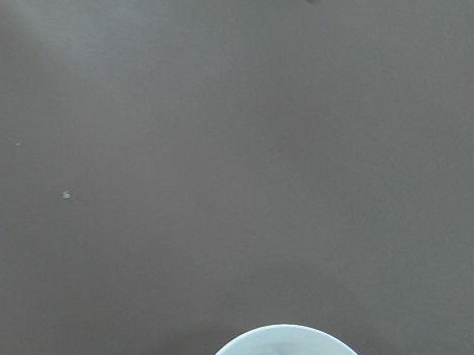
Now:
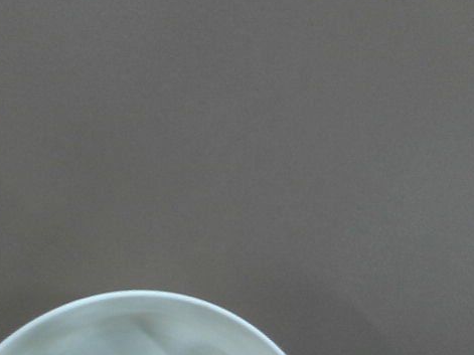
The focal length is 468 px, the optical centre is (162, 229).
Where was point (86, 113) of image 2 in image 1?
[212, 215]
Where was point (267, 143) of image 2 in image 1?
[322, 237]
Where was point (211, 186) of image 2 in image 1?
[287, 262]
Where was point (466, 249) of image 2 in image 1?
[456, 311]
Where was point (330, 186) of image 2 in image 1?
[363, 265]
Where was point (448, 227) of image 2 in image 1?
[443, 295]
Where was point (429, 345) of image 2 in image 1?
out of view
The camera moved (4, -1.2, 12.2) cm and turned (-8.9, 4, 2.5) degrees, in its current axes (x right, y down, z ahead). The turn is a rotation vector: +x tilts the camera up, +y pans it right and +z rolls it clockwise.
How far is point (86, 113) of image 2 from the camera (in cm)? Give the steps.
In image 1: (212, 215)
Lens distortion: small
Corrected for the turn = (212, 215) rotated by (8.9, -4, -2.5) degrees = (177, 140)
Parallax in x = 177 - 86 = 91 px
Pixels from centre = 177 - 162 = 15 px
Depth = (focal length · move right - pixels from centre · move ahead) / parallax = (468 · 4 - 15 · 12.2) / 91 = (1872 - 183) / 91 = 1689 / 91 = 18.6 cm
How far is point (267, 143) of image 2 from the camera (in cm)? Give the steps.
In image 1: (322, 237)
Lens distortion: small
Corrected for the turn = (322, 237) rotated by (8.9, -4, -2.5) degrees = (286, 158)
Parallax in x = 286 - 267 = 19 px
Pixels from centre = 286 - 162 = 124 px
Depth = (focal length · move right - pixels from centre · move ahead) / parallax = (468 · 4 - 124 · 12.2) / 19 = (1872 - 1512.8) / 19 = 359.2 / 19 = 18.9 cm
